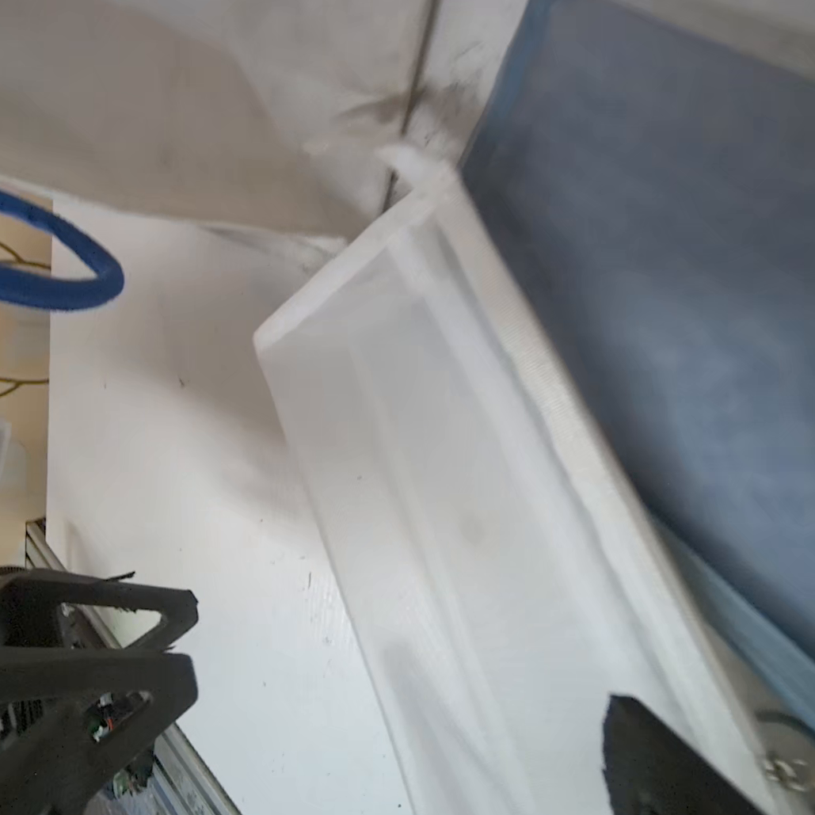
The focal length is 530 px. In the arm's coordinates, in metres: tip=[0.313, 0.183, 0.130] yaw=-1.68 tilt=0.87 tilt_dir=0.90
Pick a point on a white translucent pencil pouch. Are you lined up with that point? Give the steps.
White translucent pencil pouch: at (451, 542)
Where the gripper would land if lowered vertically: (598, 578)
Error right in the picture: about -0.059 m
Error up in the picture: about 0.002 m
Picture right, in the arm's axes = (cos(yaw), sin(yaw)) = (cos(-1.68), sin(-1.68)) = (-0.109, -0.994)
Picture up, in the arm's axes = (-sin(yaw), cos(yaw)) = (0.994, -0.109)
Move = error right * picture right + error up * picture up = -0.059 * (-0.109, -0.994) + 0.002 * (0.994, -0.109) = (0.008, 0.058) m
Goal = tip + move = (0.313, 0.183) + (0.008, 0.058) = (0.321, 0.241) m
Length of the move = sqrt(0.008^2 + 0.058^2) = 0.059 m
Lined up (within 0.02 m)? 0.059 >= 0.02, so no
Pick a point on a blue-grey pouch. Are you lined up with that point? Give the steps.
Blue-grey pouch: at (796, 378)
Where the gripper would land if lowered vertically: (598, 578)
Error right in the picture: about 0.050 m
Error up in the picture: about 0.063 m
Picture right, in the arm's axes = (cos(yaw), sin(yaw)) = (cos(-1.68), sin(-1.68)) = (-0.109, -0.994)
Picture up, in the arm's axes = (-sin(yaw), cos(yaw)) = (0.994, -0.109)
Move = error right * picture right + error up * picture up = 0.050 * (-0.109, -0.994) + 0.063 * (0.994, -0.109) = (0.057, -0.057) m
Goal = tip + move = (0.313, 0.183) + (0.057, -0.057) = (0.370, 0.126) m
Length of the move = sqrt(0.057^2 + (-0.057)^2) = 0.081 m
Lined up (within 0.02 m)? 0.081 >= 0.02, so no
